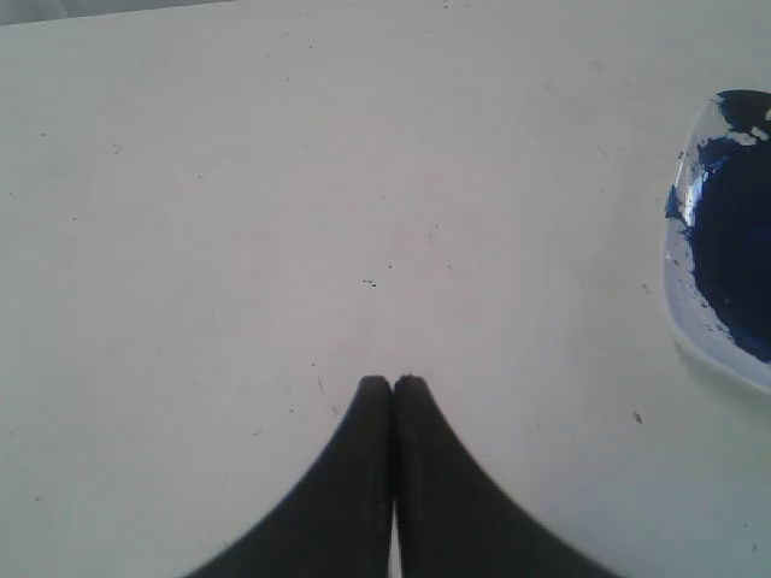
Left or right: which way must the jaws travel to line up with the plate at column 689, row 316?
Right!
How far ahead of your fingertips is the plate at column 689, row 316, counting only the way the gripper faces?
Close to 15.2 centimetres.
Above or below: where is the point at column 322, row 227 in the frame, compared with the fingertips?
In the frame, the point at column 322, row 227 is above the fingertips.
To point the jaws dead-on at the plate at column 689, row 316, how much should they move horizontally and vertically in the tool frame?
Shift 14.1 centimetres to the right and 4.9 centimetres down.
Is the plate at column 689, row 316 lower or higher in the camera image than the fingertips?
In the camera image, the plate at column 689, row 316 appears higher than the fingertips.
